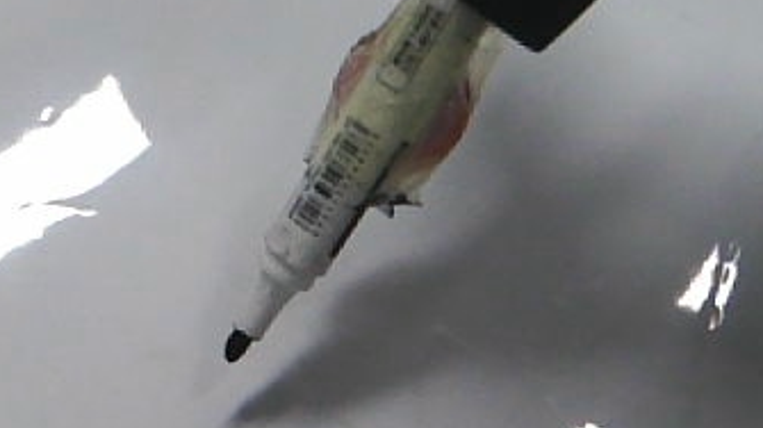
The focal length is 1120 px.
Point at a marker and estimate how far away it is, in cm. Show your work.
Position in the image: (408, 85)
Edge pixels: (339, 69), (459, 135)
Span in the image = √((459 − 339)² + (135 − 69)²) = 137 px
Physical span ≈ 2.7 cm
Depth = focal length × physical span ÷ span in the image = 1120 × 2.7 ÷ 137 = 22.1 cm
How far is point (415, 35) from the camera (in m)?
0.206
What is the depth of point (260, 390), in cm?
24.5
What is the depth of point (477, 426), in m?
0.255
